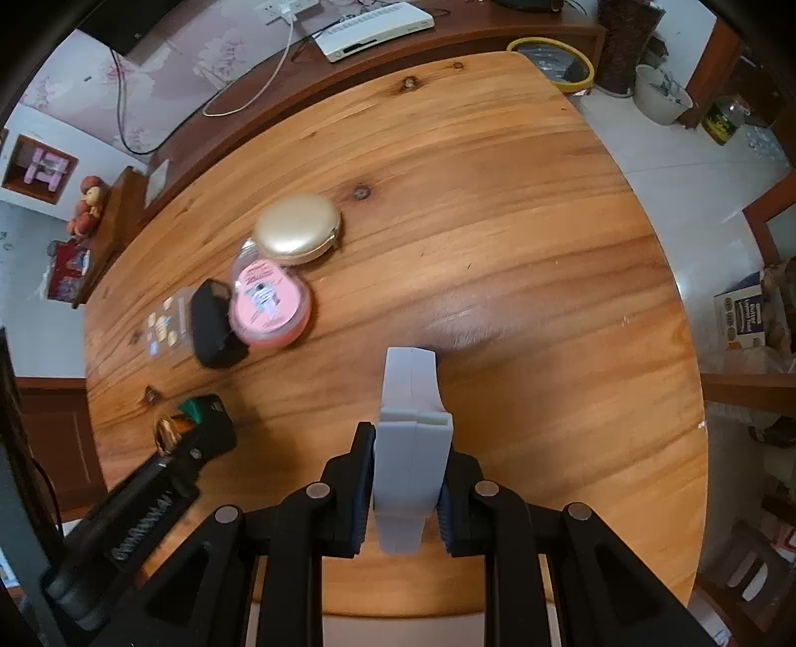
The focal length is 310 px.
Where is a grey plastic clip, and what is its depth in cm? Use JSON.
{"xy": [410, 438], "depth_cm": 7.7}
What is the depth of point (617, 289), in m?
0.138
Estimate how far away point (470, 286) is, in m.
0.157
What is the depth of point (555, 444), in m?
0.142
